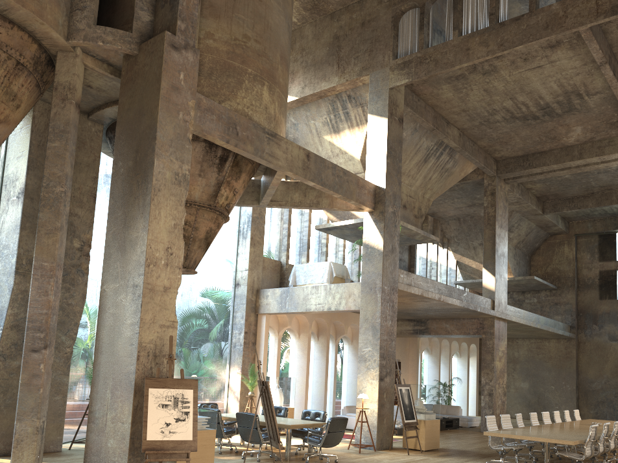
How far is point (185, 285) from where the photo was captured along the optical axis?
57900mm

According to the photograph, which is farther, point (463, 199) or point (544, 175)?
point (463, 199)

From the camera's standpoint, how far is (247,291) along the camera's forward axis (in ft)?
53.6

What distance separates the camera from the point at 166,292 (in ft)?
26.2

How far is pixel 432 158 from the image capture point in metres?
18.6

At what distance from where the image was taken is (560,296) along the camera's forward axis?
86.8 feet

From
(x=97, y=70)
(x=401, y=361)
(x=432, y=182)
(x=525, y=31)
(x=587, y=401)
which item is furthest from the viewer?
(x=587, y=401)

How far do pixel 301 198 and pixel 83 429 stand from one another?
104 feet

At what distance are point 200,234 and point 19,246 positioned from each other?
3286 mm

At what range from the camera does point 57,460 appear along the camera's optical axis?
935 centimetres

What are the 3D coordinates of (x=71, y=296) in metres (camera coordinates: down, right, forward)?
(1.22, -4.42, 10.59)

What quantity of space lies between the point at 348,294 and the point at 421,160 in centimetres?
600

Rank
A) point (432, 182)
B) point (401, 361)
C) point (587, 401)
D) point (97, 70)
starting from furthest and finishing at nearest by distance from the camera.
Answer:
point (587, 401)
point (401, 361)
point (432, 182)
point (97, 70)

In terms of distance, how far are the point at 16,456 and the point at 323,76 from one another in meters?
12.1

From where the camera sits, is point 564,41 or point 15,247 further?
point 564,41

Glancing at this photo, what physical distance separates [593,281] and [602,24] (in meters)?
16.4

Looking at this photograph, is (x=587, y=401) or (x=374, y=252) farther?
(x=587, y=401)

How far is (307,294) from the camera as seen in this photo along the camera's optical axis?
605 inches

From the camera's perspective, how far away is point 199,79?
10.8m

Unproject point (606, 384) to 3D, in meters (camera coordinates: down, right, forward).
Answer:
(6.78, 13.23, 24.57)

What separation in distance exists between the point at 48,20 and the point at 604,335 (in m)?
25.0

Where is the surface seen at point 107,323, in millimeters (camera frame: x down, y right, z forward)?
(1318, -2891, 8111)

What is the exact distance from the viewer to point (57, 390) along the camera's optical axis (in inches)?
411
